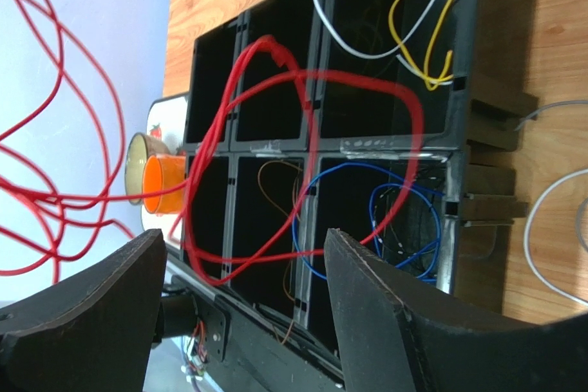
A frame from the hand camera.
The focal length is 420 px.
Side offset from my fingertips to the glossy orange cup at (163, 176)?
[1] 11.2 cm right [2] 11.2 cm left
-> [2]
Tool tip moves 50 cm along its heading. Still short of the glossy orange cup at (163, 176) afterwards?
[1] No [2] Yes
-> [1]
